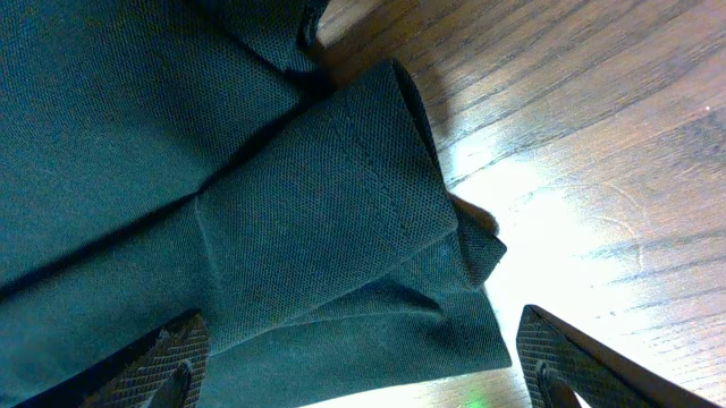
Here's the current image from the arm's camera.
(1) The gripper should point straight at the black garment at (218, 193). How far must it move in each in-plane direction? Round it. Answer in a sentence.
Solution: It needs 5 cm left and 2 cm up.
(2) How far must the jaws travel forward to reach the level of the black garment? Round it. Tell me briefly.
Solution: Something like 4 cm.
